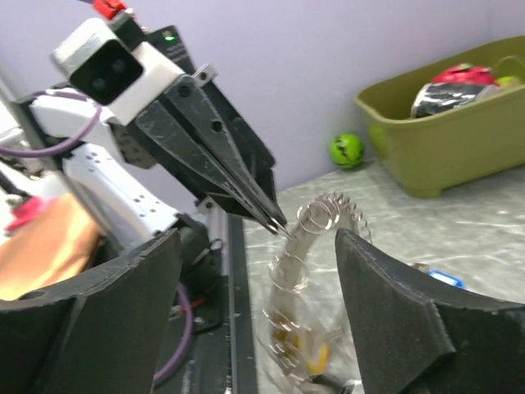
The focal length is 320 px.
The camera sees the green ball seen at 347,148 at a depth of 74.9 cm.
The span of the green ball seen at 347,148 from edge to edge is 7.6 cm.
